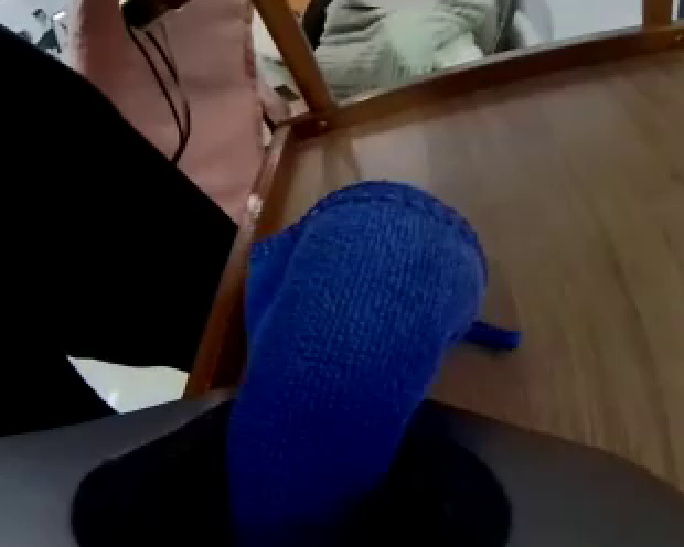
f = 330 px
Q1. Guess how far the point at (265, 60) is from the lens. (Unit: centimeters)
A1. 95.7 cm

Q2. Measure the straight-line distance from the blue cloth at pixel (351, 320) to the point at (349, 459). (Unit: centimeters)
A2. 3.1 cm

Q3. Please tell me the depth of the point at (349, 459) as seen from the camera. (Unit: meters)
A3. 0.069 m

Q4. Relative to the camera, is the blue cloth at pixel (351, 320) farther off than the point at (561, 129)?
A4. Nope

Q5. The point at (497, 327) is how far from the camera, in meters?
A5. 0.109 m

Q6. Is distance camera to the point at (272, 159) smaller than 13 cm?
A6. Nope

